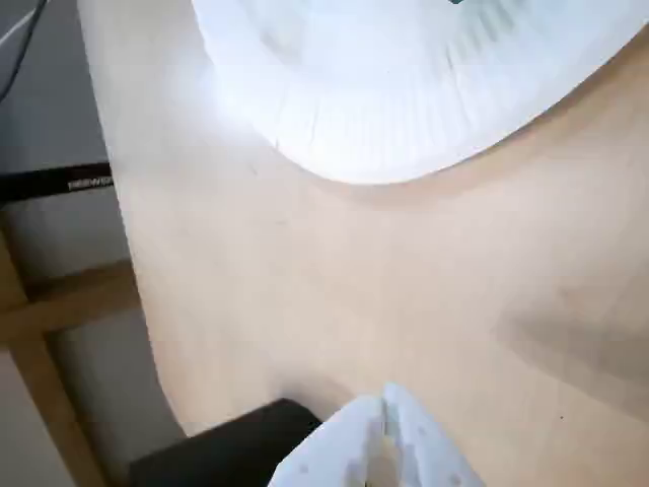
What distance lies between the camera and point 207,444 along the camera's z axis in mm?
164

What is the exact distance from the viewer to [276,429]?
179 mm

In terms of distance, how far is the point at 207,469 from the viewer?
0.497ft

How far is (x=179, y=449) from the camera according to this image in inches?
6.33

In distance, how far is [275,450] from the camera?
16.9cm

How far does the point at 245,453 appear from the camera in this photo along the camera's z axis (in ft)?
0.54
